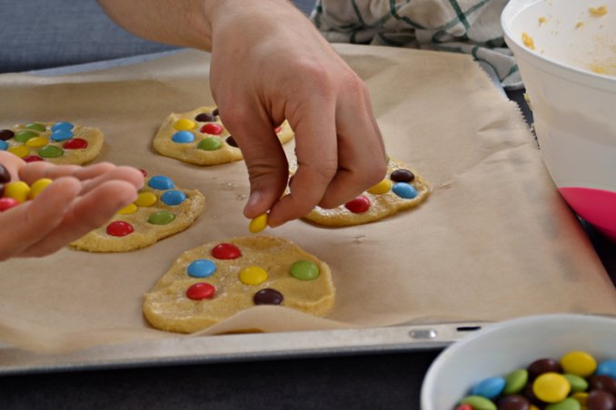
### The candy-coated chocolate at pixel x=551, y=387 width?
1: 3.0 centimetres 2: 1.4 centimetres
2

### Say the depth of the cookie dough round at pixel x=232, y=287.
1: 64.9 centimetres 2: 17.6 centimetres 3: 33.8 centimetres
1

